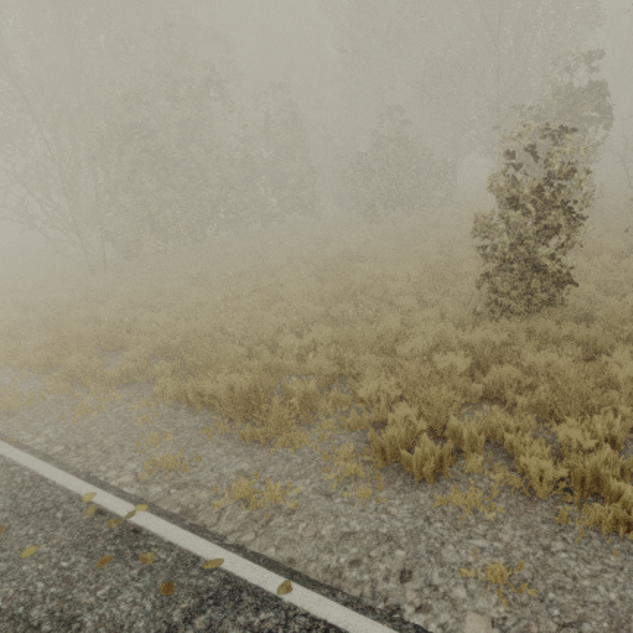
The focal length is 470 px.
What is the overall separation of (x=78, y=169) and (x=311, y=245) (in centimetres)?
790

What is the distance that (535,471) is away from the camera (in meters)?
3.97

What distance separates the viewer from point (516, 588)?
321cm

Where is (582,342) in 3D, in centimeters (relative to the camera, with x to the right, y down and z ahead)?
(430, 44, 741)

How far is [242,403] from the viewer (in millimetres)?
5906

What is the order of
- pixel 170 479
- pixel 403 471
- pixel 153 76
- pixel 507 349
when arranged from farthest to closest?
pixel 153 76, pixel 507 349, pixel 170 479, pixel 403 471

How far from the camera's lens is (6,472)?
17.7ft

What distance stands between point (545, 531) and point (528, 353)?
286cm

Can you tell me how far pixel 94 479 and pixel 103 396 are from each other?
8.08 feet

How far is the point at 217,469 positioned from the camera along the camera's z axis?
5.20 meters

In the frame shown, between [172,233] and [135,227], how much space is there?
1443mm

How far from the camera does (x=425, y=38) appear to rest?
23758 mm

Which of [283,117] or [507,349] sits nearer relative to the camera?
[507,349]

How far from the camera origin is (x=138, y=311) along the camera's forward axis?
1177cm

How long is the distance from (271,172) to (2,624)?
21859mm

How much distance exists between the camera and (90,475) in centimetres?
532

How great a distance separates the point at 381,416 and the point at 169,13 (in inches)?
974

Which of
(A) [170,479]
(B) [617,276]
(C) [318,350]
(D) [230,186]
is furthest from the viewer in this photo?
(D) [230,186]

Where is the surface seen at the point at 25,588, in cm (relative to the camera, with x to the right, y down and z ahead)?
(-232, 217, 359)

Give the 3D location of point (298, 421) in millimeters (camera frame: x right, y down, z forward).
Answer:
(-234, 1388, 6005)

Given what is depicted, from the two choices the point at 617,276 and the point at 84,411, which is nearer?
the point at 84,411

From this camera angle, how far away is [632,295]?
24.6 ft
